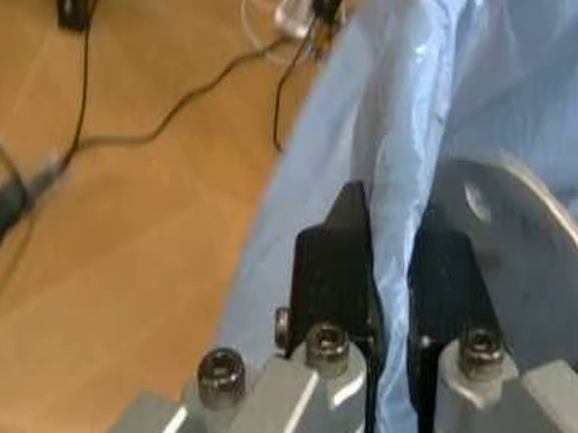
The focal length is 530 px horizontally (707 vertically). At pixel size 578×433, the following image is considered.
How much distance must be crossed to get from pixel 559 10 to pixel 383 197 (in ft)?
0.247

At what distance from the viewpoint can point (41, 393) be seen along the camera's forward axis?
0.848m

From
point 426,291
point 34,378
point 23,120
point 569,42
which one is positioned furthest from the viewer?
point 23,120

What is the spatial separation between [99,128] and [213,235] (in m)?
0.293

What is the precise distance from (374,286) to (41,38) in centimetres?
124.4

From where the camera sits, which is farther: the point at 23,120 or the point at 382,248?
the point at 23,120

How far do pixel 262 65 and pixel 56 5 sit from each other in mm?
472

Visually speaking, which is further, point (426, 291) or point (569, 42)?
point (569, 42)

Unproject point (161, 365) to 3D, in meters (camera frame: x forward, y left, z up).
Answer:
(0.907, 0.211, -0.189)

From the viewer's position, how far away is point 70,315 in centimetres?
91.5

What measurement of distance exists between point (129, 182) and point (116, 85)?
0.201 meters

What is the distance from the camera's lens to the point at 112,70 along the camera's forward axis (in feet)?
3.867

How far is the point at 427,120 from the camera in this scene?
0.348 ft

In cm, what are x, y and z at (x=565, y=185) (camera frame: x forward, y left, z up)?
(14.4, -8.0, 0.7)

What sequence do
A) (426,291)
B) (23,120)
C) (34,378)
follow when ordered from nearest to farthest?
(426,291) < (34,378) < (23,120)

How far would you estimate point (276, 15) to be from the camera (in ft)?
4.463

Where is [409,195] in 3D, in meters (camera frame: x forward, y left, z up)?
(0.103, -0.024, 0.003)

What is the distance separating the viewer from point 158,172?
1.082m

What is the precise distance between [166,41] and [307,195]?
3.889 ft

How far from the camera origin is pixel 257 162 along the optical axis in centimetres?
114.7

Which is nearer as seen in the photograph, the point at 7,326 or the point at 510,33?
the point at 510,33

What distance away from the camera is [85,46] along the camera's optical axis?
1.194 m

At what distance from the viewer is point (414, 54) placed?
0.356 ft
